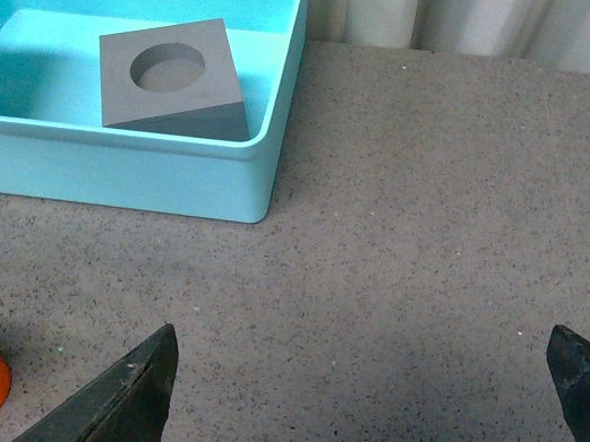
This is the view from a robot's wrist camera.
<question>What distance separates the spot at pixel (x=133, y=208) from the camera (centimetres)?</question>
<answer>Looks like 34.4 centimetres.</answer>
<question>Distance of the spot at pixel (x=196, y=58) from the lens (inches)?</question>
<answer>Close to 13.0 inches.</answer>
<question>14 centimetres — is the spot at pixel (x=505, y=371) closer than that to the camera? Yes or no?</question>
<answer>no</answer>
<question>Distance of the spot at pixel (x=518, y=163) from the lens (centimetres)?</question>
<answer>Roughly 37.3 centimetres from the viewpoint.</answer>
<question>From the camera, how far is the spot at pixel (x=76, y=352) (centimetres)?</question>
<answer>Approximately 29.5 centimetres.</answer>
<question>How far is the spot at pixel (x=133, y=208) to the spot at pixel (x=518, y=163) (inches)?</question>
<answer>I'd say 12.3 inches.</answer>
